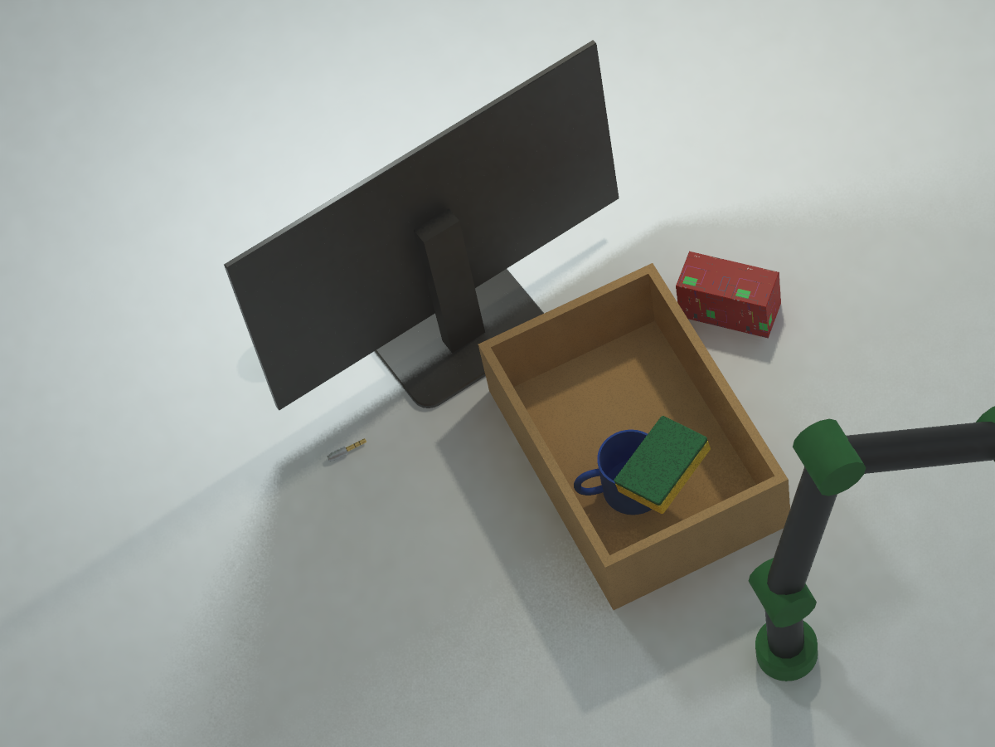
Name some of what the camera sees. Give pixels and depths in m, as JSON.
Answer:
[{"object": "monitor", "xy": [431, 243], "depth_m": 3.578}, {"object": "box", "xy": [729, 294], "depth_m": 3.708}]

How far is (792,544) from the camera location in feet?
10.652

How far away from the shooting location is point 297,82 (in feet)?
13.413

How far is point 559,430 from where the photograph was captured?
371.8cm

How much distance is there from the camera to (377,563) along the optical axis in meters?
3.648

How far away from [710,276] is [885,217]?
0.946ft

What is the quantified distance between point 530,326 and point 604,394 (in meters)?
0.152

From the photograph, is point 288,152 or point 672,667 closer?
point 672,667

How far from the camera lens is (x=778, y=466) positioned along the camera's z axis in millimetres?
3514

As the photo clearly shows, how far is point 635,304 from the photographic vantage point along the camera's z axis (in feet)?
12.258

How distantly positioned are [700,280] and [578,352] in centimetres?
19.4

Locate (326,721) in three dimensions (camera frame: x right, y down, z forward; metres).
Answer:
(-0.219, 0.445, 3.537)

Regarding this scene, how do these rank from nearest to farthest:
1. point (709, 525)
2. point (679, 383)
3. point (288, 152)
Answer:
1. point (709, 525)
2. point (679, 383)
3. point (288, 152)

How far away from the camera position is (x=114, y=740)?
3559mm

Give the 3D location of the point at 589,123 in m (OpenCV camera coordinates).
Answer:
(0.121, -0.329, 3.640)

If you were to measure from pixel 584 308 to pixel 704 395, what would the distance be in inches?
7.80

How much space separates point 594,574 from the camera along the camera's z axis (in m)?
3.585
